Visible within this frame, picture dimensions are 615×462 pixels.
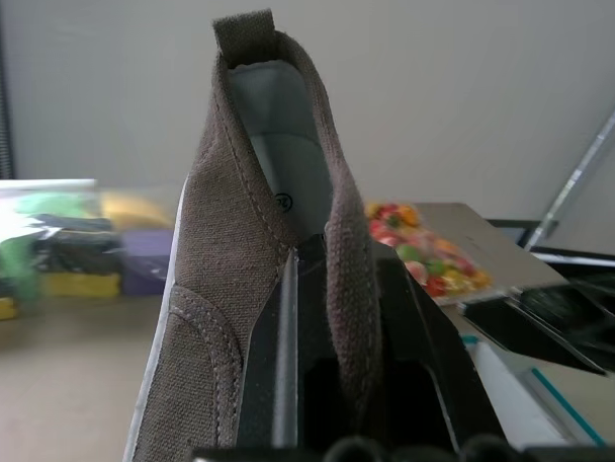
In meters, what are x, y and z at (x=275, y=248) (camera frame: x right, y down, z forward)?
(-0.008, 0.004, 0.099)

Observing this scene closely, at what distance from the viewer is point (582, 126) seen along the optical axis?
2.853 feet

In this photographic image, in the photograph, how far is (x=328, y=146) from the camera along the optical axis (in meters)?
0.093

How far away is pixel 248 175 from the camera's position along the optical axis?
107mm

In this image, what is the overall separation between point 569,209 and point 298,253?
107.6 centimetres

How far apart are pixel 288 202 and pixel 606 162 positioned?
1.059 metres

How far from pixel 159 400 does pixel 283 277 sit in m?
0.040

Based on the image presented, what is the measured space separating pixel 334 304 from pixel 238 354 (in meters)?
0.038

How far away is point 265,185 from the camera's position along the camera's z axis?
0.350ft

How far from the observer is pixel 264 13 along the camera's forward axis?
0.378 feet

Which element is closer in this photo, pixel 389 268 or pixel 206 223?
pixel 389 268

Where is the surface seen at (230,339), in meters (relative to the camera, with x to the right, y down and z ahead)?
(-0.018, 0.025, 0.091)

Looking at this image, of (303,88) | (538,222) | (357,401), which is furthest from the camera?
(538,222)

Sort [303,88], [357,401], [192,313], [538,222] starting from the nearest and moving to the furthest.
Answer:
1. [357,401]
2. [192,313]
3. [303,88]
4. [538,222]

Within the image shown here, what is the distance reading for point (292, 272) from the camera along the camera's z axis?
0.077 meters

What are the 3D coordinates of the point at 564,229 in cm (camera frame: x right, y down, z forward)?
(64.0, -0.4, 98.8)

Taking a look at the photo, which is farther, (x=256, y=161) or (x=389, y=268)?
(x=256, y=161)

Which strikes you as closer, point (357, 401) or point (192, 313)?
point (357, 401)

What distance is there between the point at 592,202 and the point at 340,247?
3.725 feet

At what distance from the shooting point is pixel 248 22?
0.115 meters

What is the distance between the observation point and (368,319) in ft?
0.198

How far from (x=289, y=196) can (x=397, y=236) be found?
0.396 m

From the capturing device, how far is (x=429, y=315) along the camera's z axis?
0.218ft
